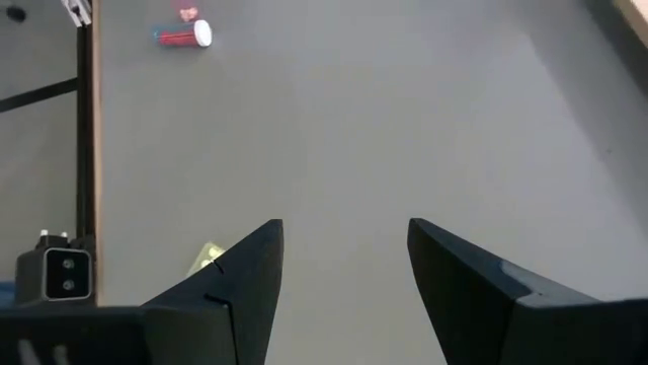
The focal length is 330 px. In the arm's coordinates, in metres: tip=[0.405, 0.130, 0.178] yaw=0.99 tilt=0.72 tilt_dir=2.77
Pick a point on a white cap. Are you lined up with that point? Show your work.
White cap: pixel (200, 25)
Spot straight below the gripper: (371, 275)
Error right in the picture ≈ -0.170 m
Error up in the picture ≈ 0.263 m
Picture right, in the arm's axes = (cos(yaw), sin(yaw)) = (cos(0.99), sin(0.99)) = (0.549, 0.836)
Picture up, in the arm's axes = (-sin(yaw), cos(yaw)) = (-0.836, 0.549)
Move = error right × picture right + error up × picture up = -0.170 × (0.549, 0.836) + 0.263 × (-0.836, 0.549) = (-0.313, 0.002) m
Target = tip + move = (0.405, 0.130) + (-0.313, 0.002) = (0.092, 0.132) m
Distance to move = √((-0.313)² + 0.002²) = 0.313 m
Lined up (within 0.02 m)? 0.313 ≥ 0.02, so no
